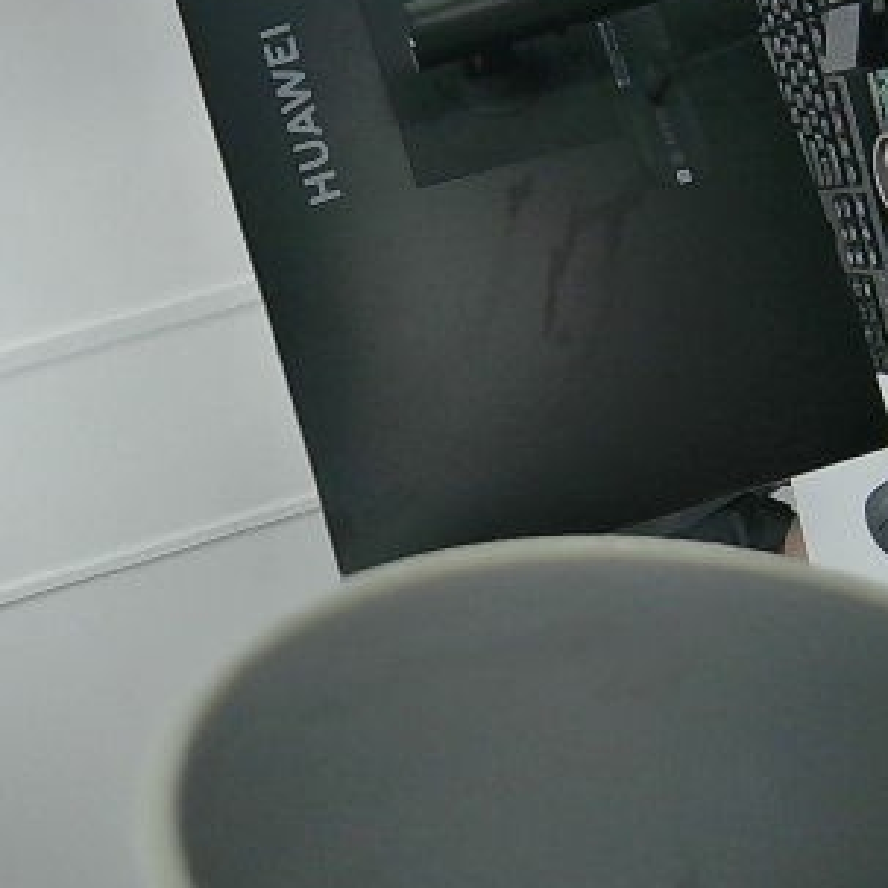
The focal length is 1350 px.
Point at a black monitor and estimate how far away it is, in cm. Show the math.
Pixel: (546, 268)
Endpoints: (228, 169), (751, 18)
Apparent size = √((751 - 228)² + (169 - 18)²) = 544 px
True size ≈ 31.1 cm
Distance from the camera = focal length · true size / apparent size = 1350 · 31.1 / 544 = 77.2 cm
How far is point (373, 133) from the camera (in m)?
0.747
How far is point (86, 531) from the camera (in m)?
2.565
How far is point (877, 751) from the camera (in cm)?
14.7
